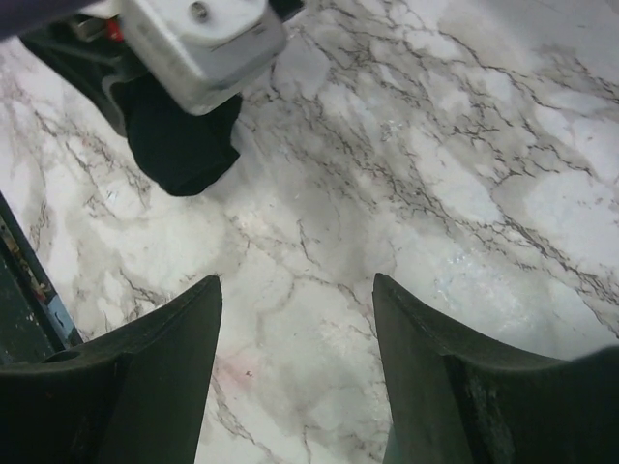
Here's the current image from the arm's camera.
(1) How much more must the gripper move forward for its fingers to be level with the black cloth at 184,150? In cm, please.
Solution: 10
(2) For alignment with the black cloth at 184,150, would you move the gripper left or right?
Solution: left
